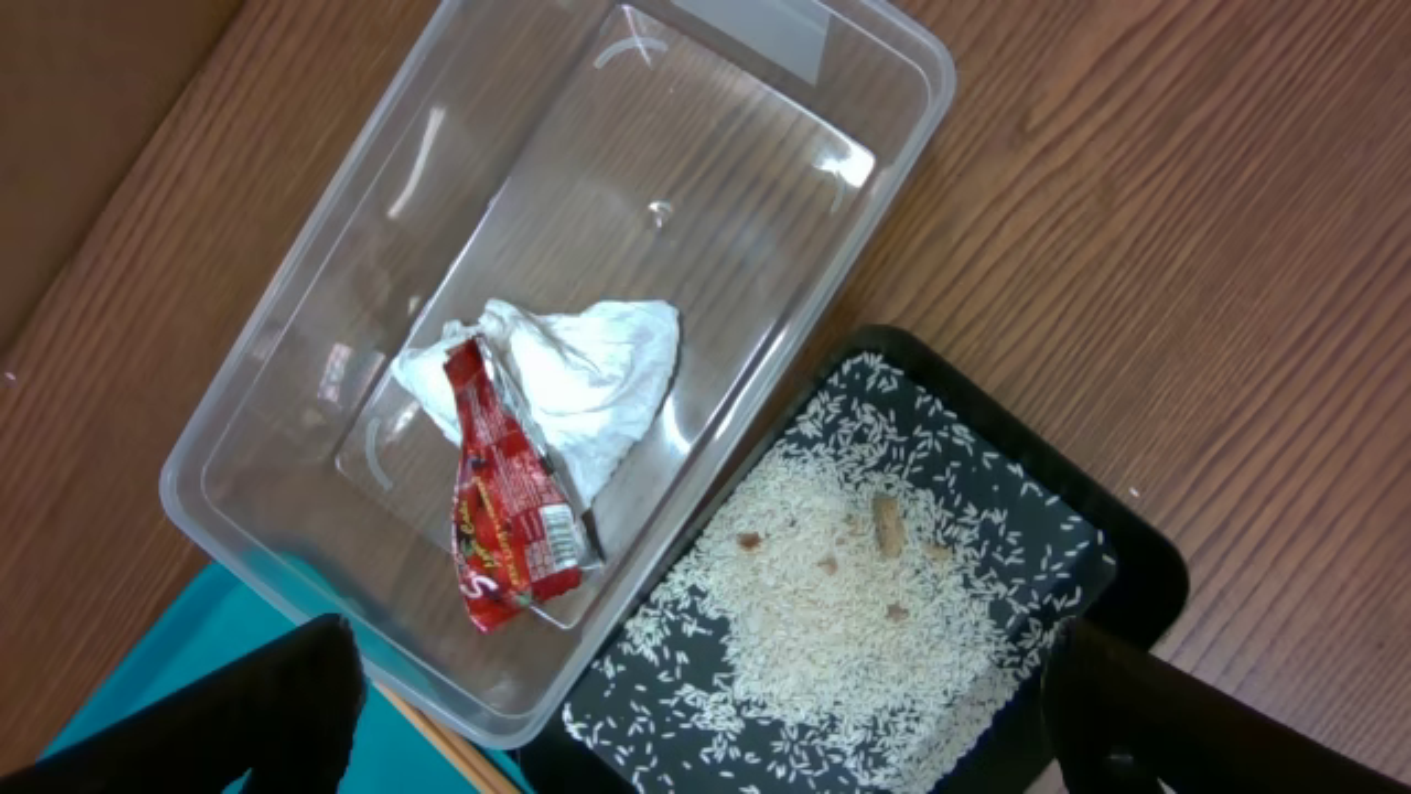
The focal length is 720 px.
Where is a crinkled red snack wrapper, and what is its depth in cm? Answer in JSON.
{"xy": [516, 530], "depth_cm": 34.1}
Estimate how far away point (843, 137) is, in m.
0.356
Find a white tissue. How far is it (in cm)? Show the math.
Pixel: (589, 360)
Edges: (451, 322), (652, 416)
Apparent size = sqrt((652 - 451)**2 + (416 - 322)**2) = 222 px
Actual size ~ 11.2 cm
Distance from the camera = focal length * actual size / apparent size = 720 * 11.2 / 222 = 36.3 cm
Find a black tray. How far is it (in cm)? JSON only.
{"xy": [1138, 603], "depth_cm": 32.2}
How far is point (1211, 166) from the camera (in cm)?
34.0
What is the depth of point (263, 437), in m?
0.319
